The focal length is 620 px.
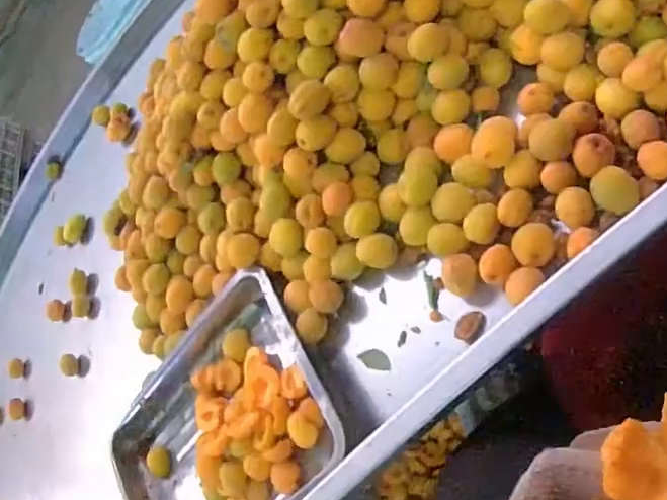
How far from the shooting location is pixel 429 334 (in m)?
0.57

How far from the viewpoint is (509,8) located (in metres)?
0.58

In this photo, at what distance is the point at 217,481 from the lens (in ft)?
2.19

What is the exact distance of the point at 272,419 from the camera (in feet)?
2.05

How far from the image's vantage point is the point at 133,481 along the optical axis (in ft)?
2.54

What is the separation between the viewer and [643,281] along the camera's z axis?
59.8cm
